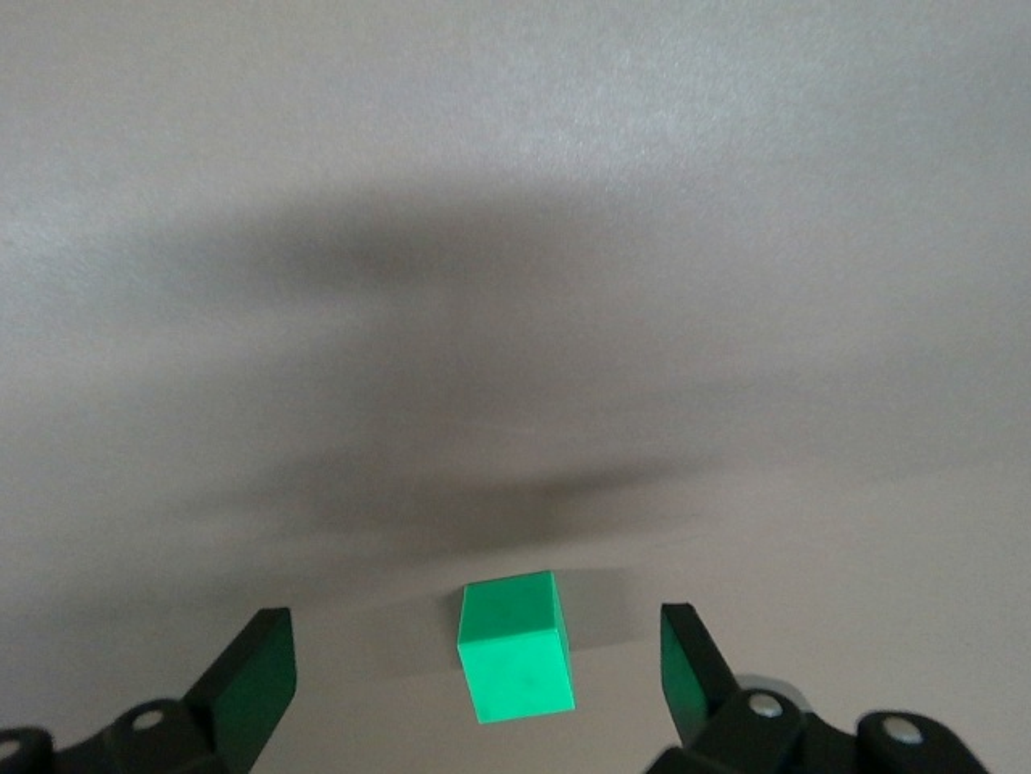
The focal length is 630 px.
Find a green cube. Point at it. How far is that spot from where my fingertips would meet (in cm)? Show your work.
Where the fingertips would meet: at (478, 616), depth: about 16.4 cm
Green cube: at (513, 644), depth: about 21.2 cm
Forward = object depth - fingertip depth = 21.2 - 16.4 = 4.8 cm
Right of the fingertips: about 0.9 cm
Down from the fingertips: about 2.7 cm
Straight-line distance = sqrt(forward^2 + right^2 + down^2) = sqrt(4.8^2 + 0.9^2 + 2.7^2) = 5.6 cm
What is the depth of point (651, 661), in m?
0.254
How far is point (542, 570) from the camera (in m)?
0.241
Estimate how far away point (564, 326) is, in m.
0.211
